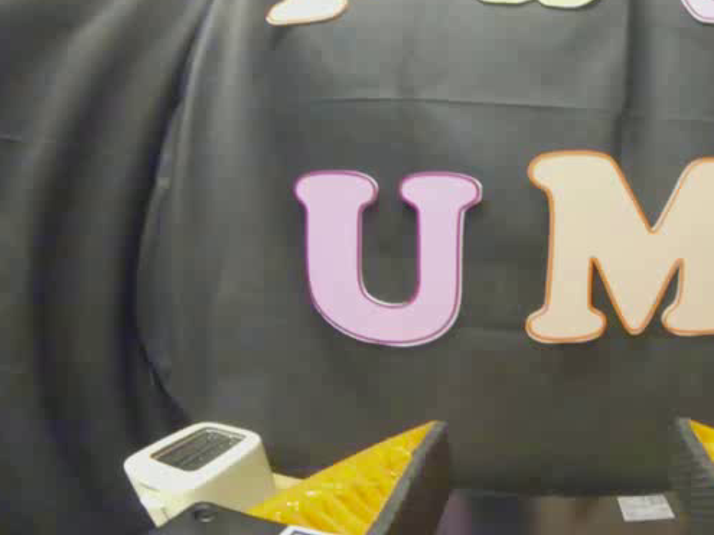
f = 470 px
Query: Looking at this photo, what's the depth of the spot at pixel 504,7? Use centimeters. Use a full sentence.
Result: The estimated depth of the spot at pixel 504,7 from the camera is 64.4 cm.
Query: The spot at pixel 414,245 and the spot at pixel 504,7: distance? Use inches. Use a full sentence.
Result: The spot at pixel 414,245 and the spot at pixel 504,7 are 18.5 in apart.
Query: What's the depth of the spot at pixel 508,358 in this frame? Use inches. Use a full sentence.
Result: The range from the camera to the spot at pixel 508,358 is 26.6 in.
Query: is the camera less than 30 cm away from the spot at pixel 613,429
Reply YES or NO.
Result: NO
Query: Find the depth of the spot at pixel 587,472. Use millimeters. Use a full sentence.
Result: The spot at pixel 587,472 is at a depth of 647 mm.
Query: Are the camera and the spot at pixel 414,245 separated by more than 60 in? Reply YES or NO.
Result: NO
